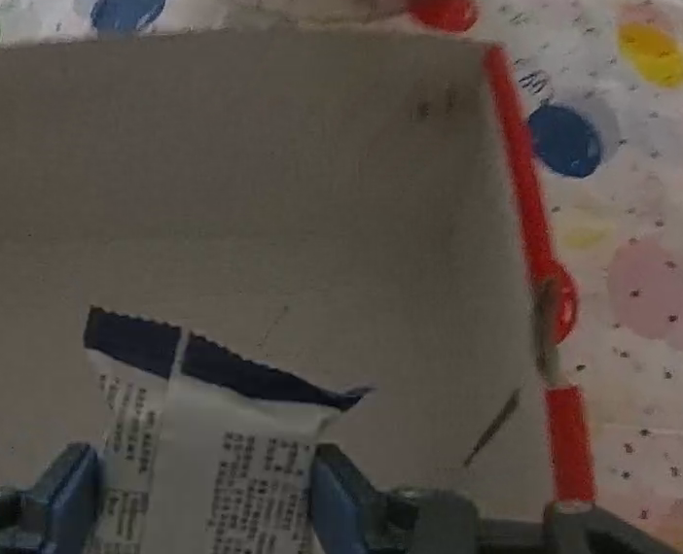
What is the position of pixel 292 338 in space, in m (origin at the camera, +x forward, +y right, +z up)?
(0.284, -0.019, -0.024)

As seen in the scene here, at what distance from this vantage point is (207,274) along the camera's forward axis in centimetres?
29.6

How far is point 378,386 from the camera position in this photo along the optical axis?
0.275 metres

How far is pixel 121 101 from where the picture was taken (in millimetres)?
241

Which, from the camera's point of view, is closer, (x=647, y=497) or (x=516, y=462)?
(x=516, y=462)

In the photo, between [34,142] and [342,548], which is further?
[34,142]

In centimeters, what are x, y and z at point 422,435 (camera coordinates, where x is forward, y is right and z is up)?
(26.6, 3.1, -5.9)

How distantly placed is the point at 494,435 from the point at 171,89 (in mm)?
155

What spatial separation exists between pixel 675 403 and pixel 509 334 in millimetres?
123

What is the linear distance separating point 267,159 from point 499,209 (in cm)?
9.5

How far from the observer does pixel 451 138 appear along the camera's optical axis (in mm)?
259

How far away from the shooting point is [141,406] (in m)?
0.129

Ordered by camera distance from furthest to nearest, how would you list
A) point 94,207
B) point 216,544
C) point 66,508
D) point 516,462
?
point 94,207
point 516,462
point 216,544
point 66,508

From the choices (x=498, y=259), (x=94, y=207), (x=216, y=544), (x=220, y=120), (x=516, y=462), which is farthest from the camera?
(x=94, y=207)

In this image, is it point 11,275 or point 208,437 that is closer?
point 208,437

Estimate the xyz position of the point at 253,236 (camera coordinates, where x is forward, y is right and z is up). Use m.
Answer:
(0.304, -0.037, 0.017)

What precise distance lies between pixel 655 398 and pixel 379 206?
0.139 m

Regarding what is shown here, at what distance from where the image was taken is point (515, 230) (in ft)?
0.645

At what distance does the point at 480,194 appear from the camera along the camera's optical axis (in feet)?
0.792

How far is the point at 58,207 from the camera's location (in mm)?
282

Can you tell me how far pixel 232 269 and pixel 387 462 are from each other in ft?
0.333

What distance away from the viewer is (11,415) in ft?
0.852

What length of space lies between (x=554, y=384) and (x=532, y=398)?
10 millimetres
